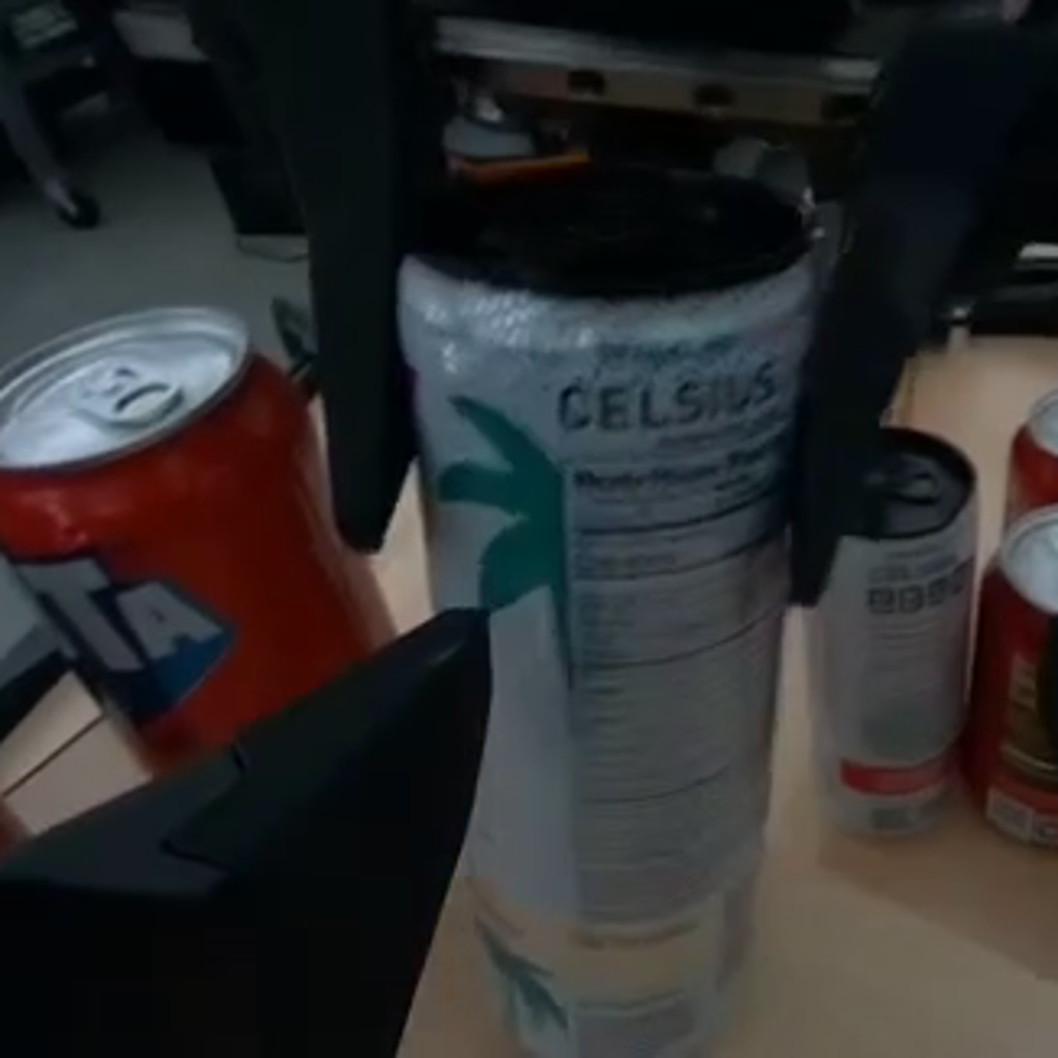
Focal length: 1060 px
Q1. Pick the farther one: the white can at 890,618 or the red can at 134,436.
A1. white can

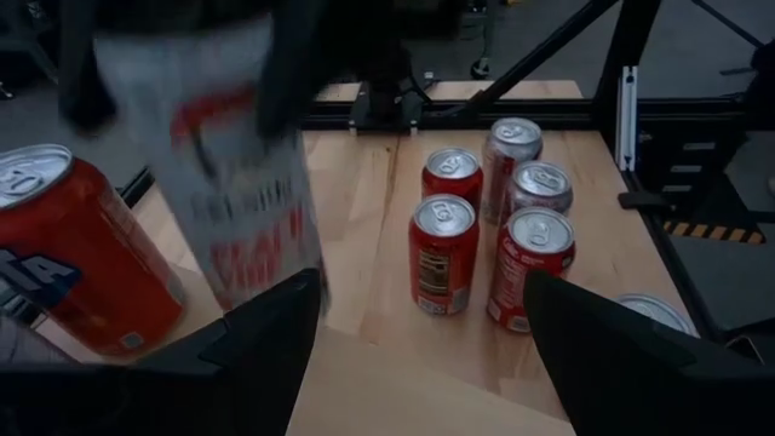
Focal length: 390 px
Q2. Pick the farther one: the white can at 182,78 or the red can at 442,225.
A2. red can

